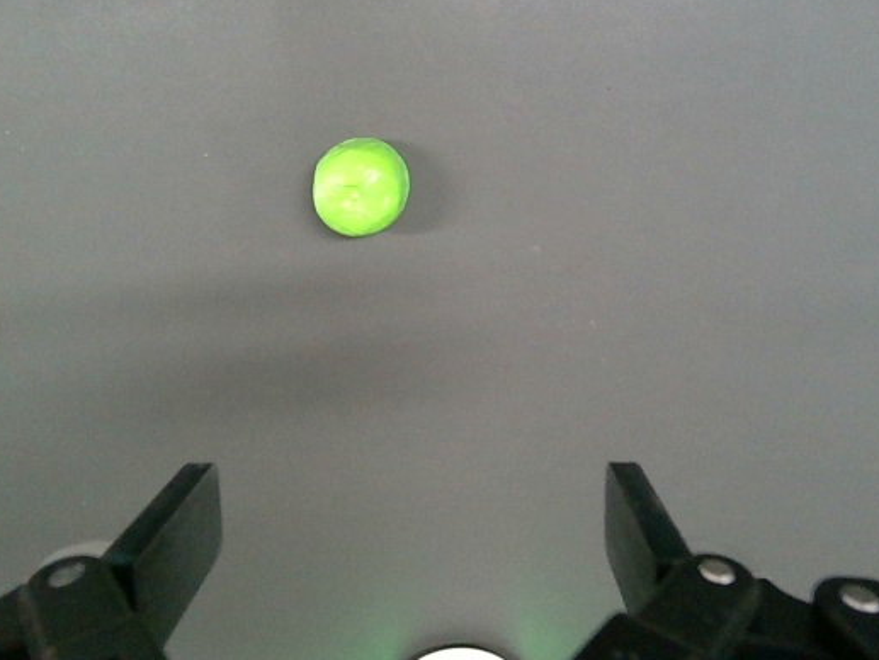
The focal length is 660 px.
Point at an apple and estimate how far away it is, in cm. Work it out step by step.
Pixel: (359, 186)
Endpoints: (311, 187), (410, 187)
Apparent size = 410 − 311 = 99 px
Real size ≈ 7.6 cm
Depth = focal length × real size ÷ apparent size = 660 × 7.6 ÷ 99 = 50.7 cm
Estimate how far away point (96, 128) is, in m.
0.544
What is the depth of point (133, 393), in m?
0.607
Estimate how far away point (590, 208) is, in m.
0.567
